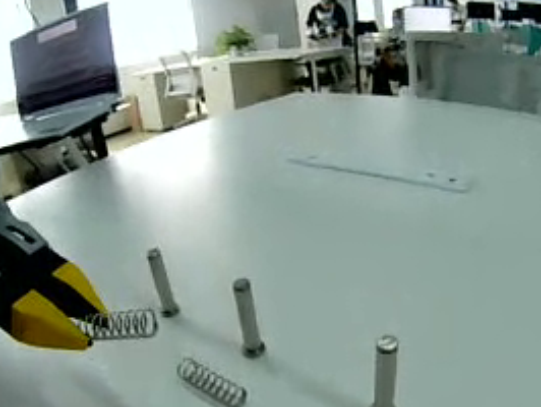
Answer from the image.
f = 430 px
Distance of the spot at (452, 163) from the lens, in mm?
Around 617 mm
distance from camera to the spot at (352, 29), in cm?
Around 372.6 cm
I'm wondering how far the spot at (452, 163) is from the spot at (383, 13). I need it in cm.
Around 494.4 cm
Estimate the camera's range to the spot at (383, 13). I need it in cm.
Around 484.9 cm
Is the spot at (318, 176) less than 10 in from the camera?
No
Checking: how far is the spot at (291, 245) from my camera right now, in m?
Around 0.439 m
